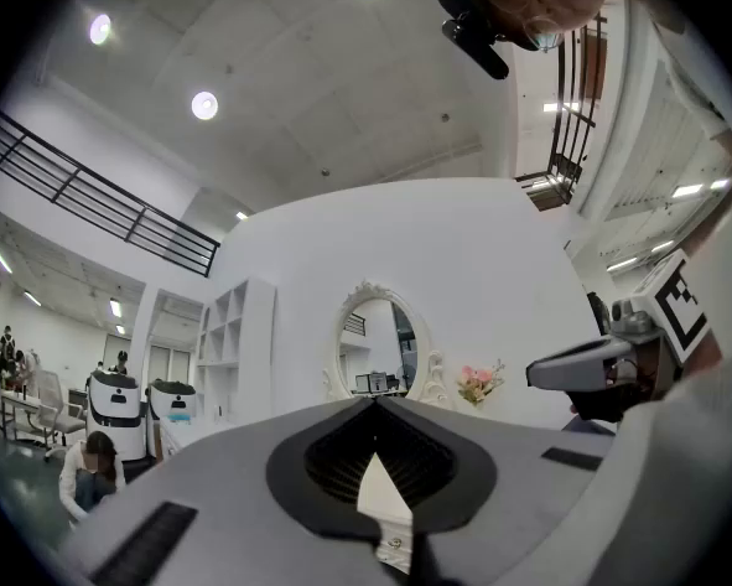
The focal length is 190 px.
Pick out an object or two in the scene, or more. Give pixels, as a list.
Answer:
- mirror [379, 342]

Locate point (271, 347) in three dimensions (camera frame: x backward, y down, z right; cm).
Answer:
(-131.2, 41.2, -72.0)

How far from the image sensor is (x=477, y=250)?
849 millimetres

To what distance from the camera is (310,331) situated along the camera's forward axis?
1182 mm

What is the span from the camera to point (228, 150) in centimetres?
295.8

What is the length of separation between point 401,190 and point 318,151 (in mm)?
3832

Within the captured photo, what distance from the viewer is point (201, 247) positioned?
2938 mm

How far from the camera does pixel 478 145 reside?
382.0cm

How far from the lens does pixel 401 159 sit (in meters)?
4.19

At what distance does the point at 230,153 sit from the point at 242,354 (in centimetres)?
449.9

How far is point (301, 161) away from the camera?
3844 mm

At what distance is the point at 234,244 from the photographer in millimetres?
2681

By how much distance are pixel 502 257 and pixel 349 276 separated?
867 millimetres

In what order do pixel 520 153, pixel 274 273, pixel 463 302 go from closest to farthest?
1. pixel 463 302
2. pixel 274 273
3. pixel 520 153

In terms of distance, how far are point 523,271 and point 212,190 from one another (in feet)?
18.43

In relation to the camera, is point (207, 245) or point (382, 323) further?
point (207, 245)

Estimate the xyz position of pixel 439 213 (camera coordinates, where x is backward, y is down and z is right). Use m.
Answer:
(-1.043, -0.485, 0.440)

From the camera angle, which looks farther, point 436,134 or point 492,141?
point 436,134
